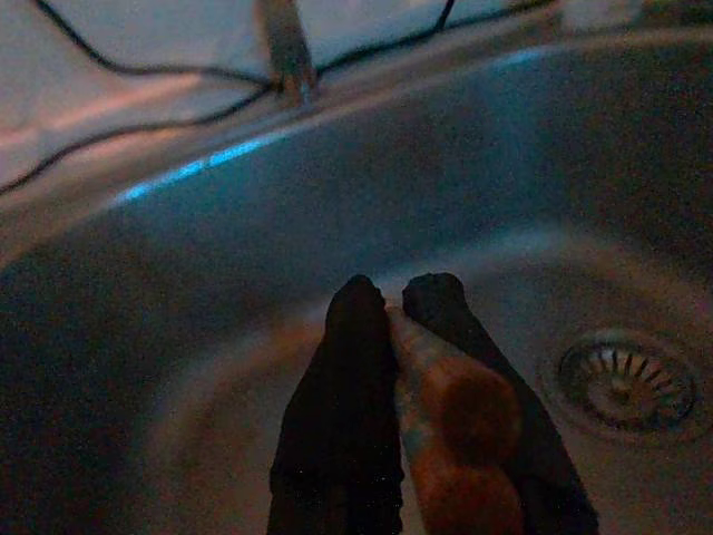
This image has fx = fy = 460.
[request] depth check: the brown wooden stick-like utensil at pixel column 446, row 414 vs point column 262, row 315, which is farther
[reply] My answer is point column 262, row 315.
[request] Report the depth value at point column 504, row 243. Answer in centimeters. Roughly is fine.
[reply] Depth: 39 centimeters.
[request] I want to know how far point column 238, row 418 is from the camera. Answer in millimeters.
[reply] I'd say 332 millimeters.
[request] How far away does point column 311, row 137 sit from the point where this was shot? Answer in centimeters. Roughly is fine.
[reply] About 32 centimeters from the camera.
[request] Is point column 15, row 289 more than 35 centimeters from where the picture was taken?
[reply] No.
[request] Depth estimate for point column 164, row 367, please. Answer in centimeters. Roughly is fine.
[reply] Point column 164, row 367 sits about 33 centimeters away.
